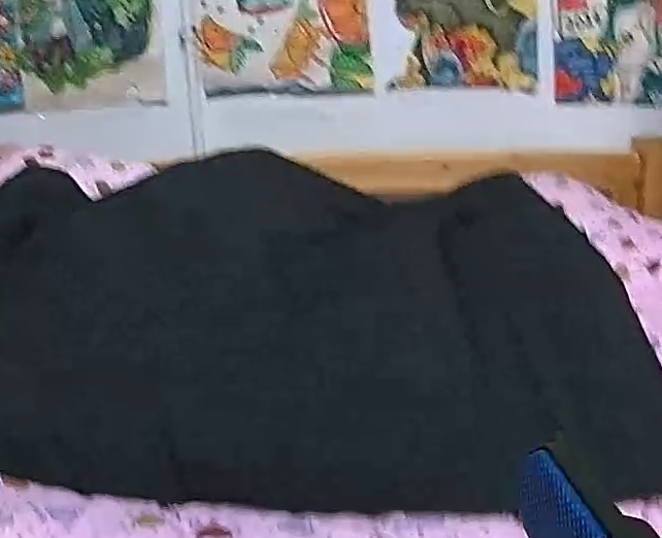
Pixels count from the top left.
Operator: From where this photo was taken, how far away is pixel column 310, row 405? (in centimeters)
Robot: Pixel column 310, row 405 sits 29.5 cm from the camera.
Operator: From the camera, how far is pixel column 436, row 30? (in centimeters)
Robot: In this image, the depth of pixel column 436, row 30 is roughly 88.5 cm.
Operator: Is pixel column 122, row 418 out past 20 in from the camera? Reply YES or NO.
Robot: NO
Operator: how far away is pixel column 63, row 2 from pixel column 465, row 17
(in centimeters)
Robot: Taking depth into account, pixel column 465, row 17 and pixel column 63, row 2 are 62.9 cm apart.
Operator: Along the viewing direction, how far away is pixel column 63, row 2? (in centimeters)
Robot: The range from the camera to pixel column 63, row 2 is 89.5 cm.
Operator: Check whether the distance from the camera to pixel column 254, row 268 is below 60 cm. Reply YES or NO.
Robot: YES
